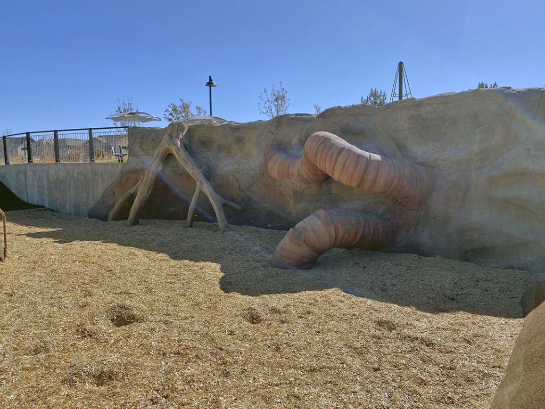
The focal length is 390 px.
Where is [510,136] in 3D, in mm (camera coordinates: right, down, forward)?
(2704, -778, 4484)

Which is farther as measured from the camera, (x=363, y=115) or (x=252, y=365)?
(x=363, y=115)

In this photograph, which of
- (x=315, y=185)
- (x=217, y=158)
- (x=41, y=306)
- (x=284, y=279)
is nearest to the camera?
(x=41, y=306)

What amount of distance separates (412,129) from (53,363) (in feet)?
15.2

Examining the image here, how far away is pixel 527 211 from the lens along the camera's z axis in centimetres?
438

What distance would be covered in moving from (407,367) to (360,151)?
9.59 ft

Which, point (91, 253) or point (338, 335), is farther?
point (91, 253)

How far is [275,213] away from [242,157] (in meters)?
1.26

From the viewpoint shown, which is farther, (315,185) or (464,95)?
(315,185)

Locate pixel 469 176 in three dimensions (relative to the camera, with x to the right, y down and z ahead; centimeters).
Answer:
(237, -34, 474)

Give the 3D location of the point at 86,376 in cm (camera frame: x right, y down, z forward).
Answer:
(-109, 100, 230)

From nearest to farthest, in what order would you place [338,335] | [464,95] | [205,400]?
[205,400], [338,335], [464,95]

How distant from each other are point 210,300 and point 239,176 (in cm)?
398

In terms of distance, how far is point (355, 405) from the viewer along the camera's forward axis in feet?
6.59

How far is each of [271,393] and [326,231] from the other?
8.47ft

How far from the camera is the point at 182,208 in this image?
8.02 meters

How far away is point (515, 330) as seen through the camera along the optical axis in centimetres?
279

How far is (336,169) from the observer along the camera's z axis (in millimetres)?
4824

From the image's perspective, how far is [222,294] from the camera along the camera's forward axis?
3.64 m

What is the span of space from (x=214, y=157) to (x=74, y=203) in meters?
4.67

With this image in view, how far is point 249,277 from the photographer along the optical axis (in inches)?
165

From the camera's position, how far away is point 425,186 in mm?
4902

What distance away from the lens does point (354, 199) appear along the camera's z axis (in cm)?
563
